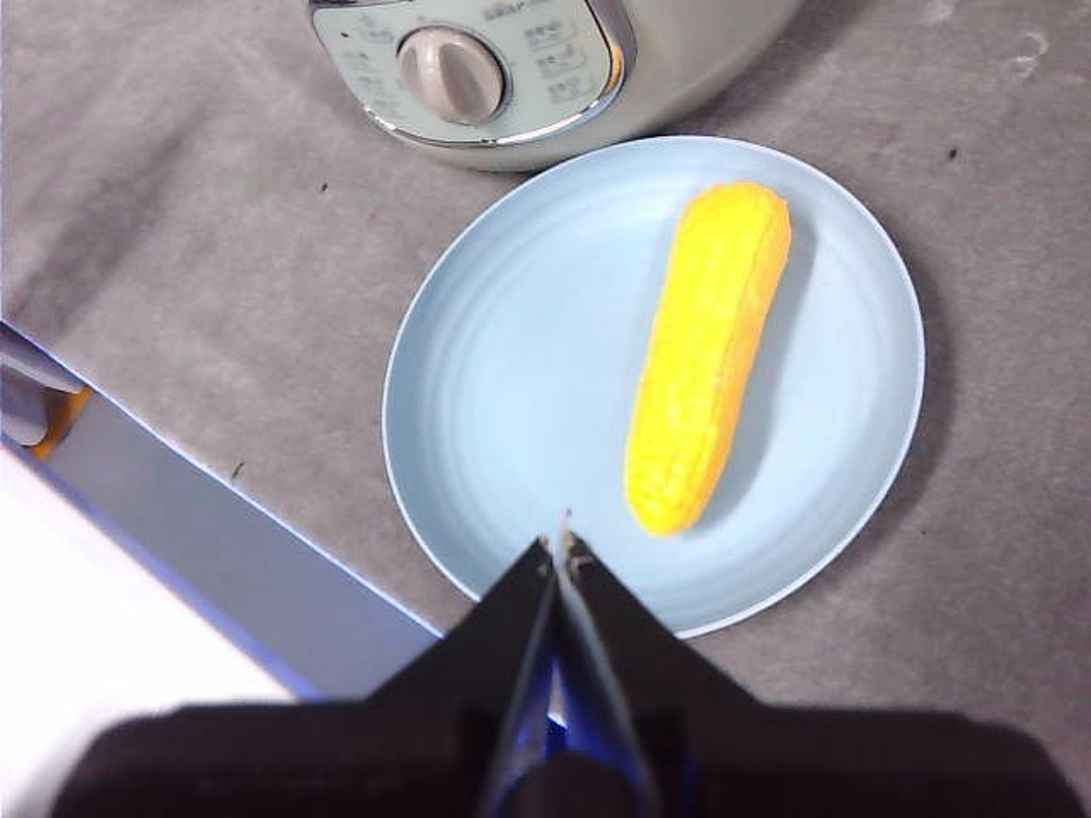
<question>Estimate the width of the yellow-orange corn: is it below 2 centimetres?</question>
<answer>No.</answer>
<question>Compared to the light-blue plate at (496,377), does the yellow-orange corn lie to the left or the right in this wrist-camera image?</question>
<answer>right</answer>
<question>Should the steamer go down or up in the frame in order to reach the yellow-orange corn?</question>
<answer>down</answer>
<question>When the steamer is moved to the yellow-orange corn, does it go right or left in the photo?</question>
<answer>right</answer>
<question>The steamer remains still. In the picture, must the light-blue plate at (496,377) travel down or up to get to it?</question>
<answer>up</answer>
